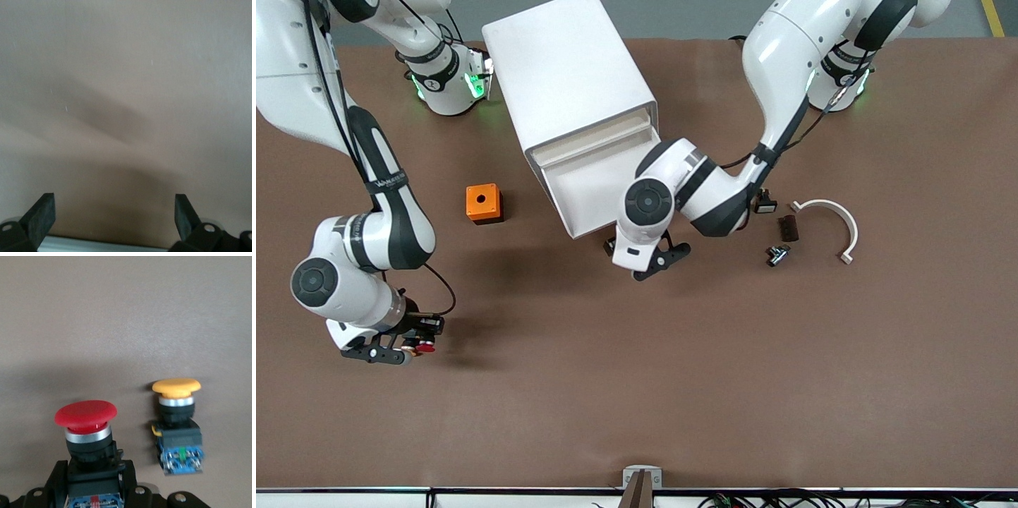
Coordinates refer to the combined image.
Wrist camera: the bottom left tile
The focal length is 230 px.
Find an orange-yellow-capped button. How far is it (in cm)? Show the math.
Position in the image: (176, 424)
Edge pixels: (151, 427), (198, 425)
Size in the image = √((198 − 151)² + (427 − 425)²) = 47 px
Physical size ≈ 3.7 cm
Distance = focal length × physical size / size in the image = 230 × 3.7 / 47 = 18.1 cm
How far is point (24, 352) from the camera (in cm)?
20.6
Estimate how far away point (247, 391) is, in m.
0.21
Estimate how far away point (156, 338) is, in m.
0.20
